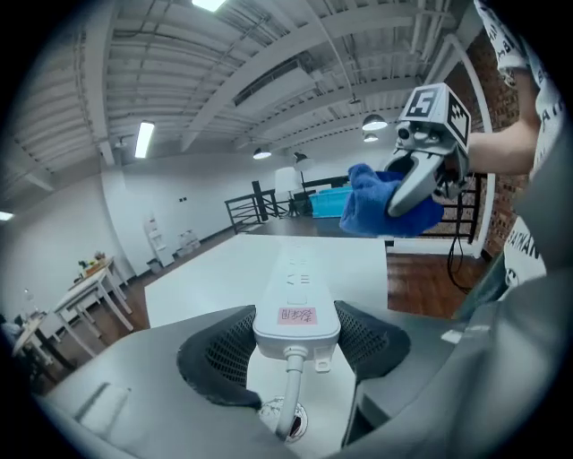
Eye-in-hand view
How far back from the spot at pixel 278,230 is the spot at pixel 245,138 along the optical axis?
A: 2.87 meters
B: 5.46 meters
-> A
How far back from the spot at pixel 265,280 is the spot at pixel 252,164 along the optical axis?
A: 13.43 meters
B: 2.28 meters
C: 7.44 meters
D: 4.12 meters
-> D
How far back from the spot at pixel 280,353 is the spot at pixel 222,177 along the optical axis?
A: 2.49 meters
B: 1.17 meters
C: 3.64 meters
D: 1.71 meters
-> C
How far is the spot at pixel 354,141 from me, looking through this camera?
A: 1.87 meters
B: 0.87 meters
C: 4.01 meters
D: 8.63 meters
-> C
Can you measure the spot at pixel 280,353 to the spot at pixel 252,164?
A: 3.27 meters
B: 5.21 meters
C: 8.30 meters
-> B
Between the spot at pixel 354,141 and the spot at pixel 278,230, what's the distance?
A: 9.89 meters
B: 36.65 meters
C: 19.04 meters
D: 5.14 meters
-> D
